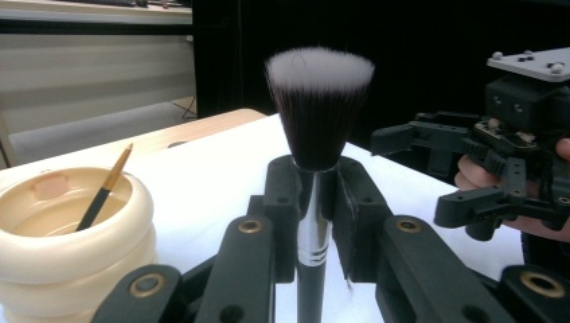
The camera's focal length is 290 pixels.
**Question:** Estimate the distance that separates the point at 319,121 and the spot at pixel 50,128.
**Answer:** 5.8 feet

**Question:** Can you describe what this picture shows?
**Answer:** A gripper holds a fluffy makeup brush upright over a white surface, with a cream pot holding a thin stick-like item on the left and a hand by another black gripper on the right.

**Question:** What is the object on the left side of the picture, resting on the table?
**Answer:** It is a cream-colored round container with a ridged outside.

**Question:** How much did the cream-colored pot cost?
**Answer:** I can't tell from the photo.

**Question:** Which is farther from the spot the photo was taken from, the spot at pixel 61,105 or the spot at pixel 101,201?
**Answer:** the spot at pixel 61,105

**Question:** So which is further, the spot at pixel 128,73 or the point at 319,121?
**Answer:** the spot at pixel 128,73

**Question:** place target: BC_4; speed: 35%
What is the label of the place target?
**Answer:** BC_4

